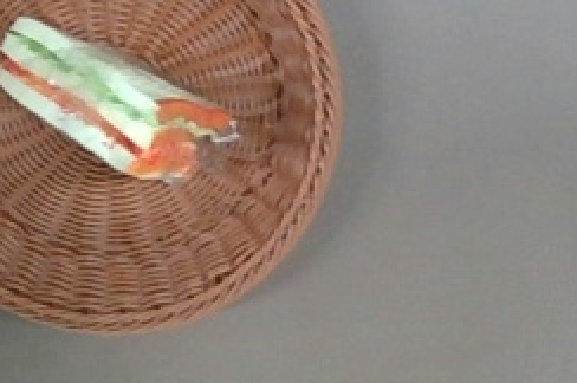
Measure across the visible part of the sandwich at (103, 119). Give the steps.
Real span ≈ 5.8 cm
Edges: (88, 150), (133, 65)
Apparent span = sqrt((133 - 88)^2 + (150 - 65)^2) = 96 px
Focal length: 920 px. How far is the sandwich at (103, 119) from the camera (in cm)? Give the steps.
Distance from the camera = focal length * real span / apparent span = 920 * 5.8 / 96 = 55.6 cm
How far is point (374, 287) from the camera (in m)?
0.649
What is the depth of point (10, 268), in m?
0.606
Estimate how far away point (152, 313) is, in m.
0.596
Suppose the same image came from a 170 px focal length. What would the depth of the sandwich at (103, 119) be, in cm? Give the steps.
Distance from the camera = focal length * real span / apparent span = 170 * 5.8 / 96 = 10.3 cm
